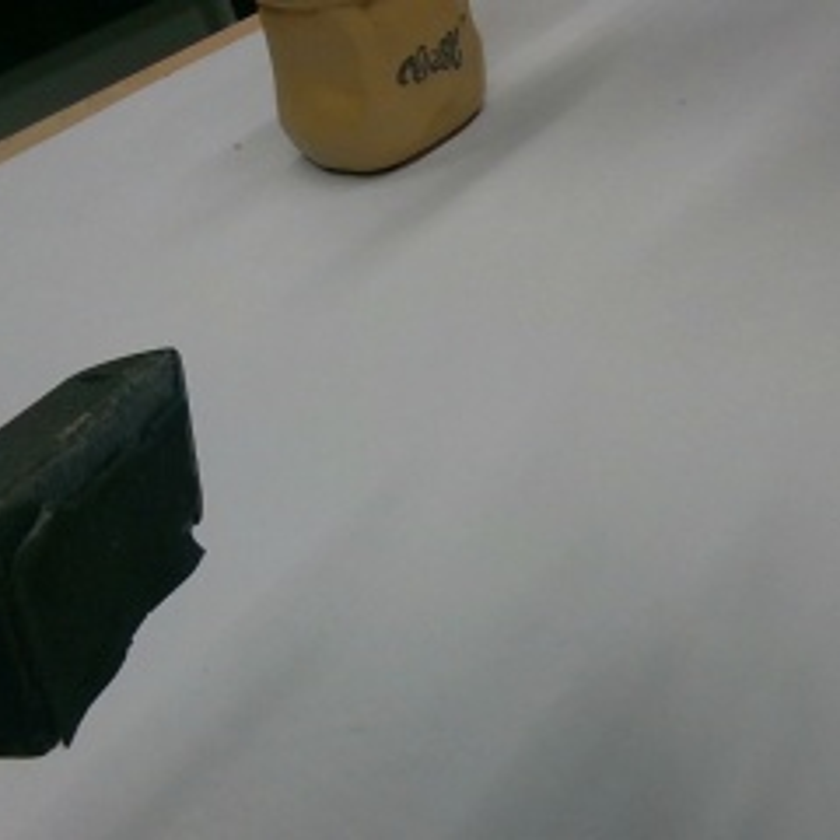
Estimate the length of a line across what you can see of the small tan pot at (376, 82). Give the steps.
Actual span ≈ 8.0 cm
Edge pixels: (278, 87), (484, 87)
Span in pixels = 484 - 278 = 206 px
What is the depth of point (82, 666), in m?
0.073
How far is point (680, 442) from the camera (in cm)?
17.5
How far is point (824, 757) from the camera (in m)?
0.123
